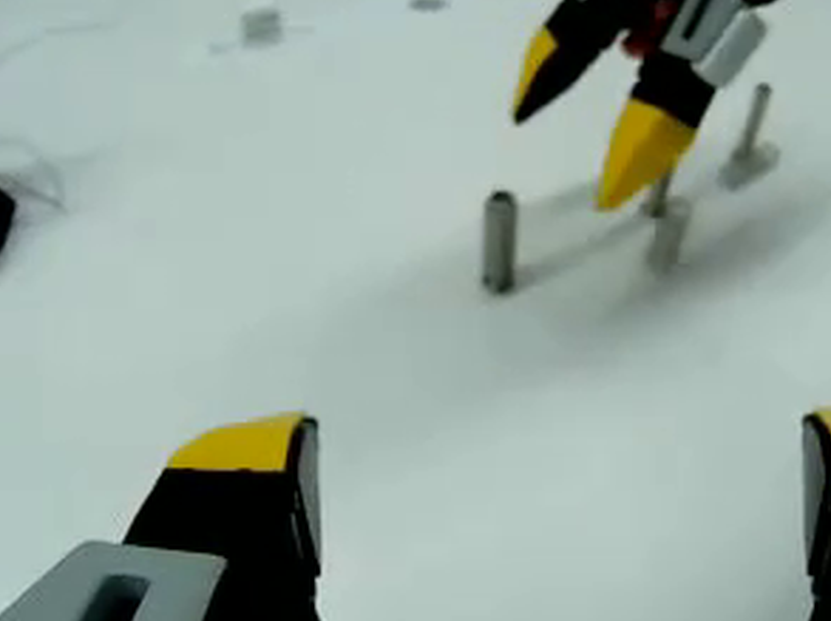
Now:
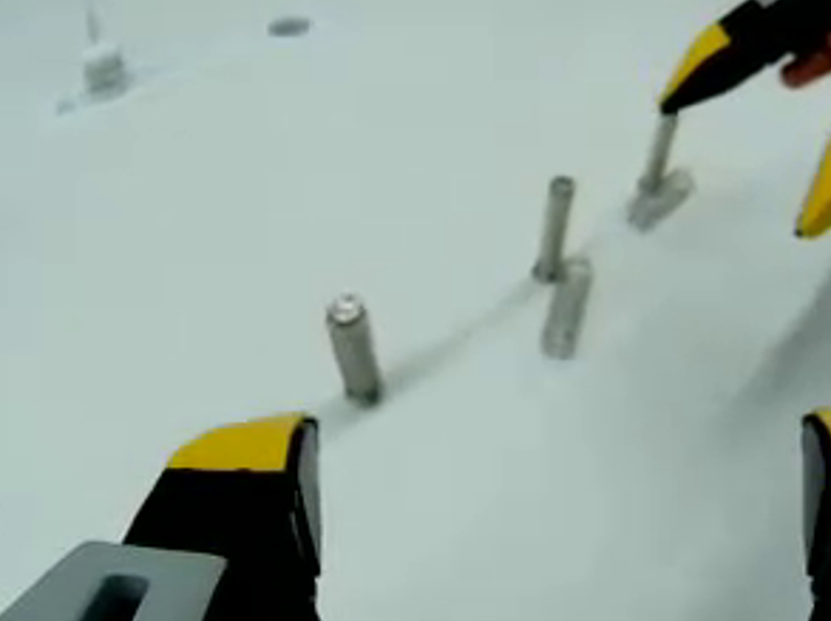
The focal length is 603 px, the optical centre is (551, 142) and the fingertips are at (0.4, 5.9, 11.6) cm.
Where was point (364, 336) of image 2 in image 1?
[511, 224]
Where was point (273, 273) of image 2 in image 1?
[401, 200]
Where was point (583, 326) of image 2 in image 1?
[678, 262]
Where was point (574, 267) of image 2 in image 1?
[675, 208]
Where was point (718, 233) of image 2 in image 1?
[797, 200]
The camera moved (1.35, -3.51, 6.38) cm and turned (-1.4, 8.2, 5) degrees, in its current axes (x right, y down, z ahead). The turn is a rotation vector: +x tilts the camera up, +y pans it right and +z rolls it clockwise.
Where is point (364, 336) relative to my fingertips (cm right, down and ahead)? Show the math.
Same point in image 1: (511, 224)
Lens distortion: too large to triangulate
Depth by eye ≈ 20.0 cm
Right of the camera ≈ -6.7 cm
Down from the camera ≈ 6.9 cm
From the fingertips = (right, down, depth) − fingertips = (-6.7, 6.9, 20.0) − (0.4, 5.9, 11.6) = (-7.1, 1.0, 8.4) cm
Between the fingers? no
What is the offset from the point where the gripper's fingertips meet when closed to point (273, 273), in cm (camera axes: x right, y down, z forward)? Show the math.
Same point in image 1: (401, 200)
Lens distortion: too large to triangulate
Depth by eye ≈ 27.0 cm
Right of the camera ≈ -13.7 cm
Down from the camera ≈ 6.5 cm
From the fingertips = (right, down, depth) − fingertips = (-13.7, 6.5, 27.0) − (0.4, 5.9, 11.6) = (-14.1, 0.6, 15.4) cm
Between the fingers? no
